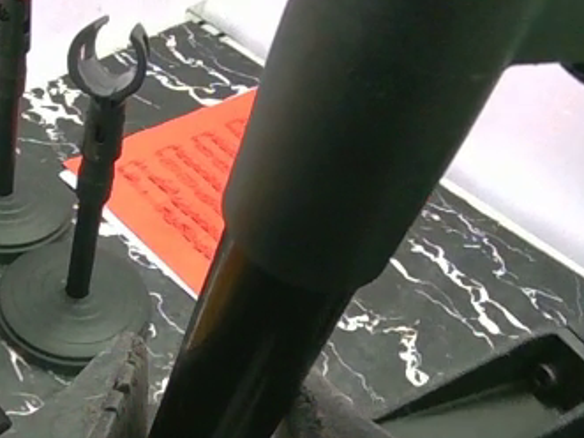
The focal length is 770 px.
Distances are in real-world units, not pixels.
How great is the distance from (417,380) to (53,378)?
10.97 inches

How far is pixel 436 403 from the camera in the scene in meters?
0.186

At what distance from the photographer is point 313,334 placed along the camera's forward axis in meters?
0.098

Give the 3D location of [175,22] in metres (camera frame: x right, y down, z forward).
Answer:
(-0.135, -0.223, 0.875)

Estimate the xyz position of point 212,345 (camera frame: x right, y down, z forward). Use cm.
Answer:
(-1.1, 1.7, 10.2)

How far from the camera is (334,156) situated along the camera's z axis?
7.9cm

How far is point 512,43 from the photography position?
75 mm

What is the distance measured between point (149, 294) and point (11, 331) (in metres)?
0.105

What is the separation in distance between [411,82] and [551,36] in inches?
0.70

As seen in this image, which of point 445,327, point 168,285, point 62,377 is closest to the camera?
point 62,377

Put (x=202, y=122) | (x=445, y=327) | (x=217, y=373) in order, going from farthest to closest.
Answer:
(x=202, y=122)
(x=445, y=327)
(x=217, y=373)

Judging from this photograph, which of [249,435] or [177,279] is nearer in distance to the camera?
[249,435]

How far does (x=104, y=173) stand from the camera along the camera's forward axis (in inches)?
17.69

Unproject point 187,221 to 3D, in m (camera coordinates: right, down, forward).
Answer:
(-0.090, 0.003, 0.648)

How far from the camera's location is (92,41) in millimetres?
394

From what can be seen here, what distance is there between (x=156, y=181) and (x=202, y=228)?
0.216 ft

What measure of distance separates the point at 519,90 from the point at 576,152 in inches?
3.22

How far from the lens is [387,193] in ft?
0.268

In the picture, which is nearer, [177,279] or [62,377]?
[62,377]

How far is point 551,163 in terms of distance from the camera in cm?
79.5

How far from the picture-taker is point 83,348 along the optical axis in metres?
0.504

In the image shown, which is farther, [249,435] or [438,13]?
[249,435]

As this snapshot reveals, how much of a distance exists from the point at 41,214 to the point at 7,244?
0.042m
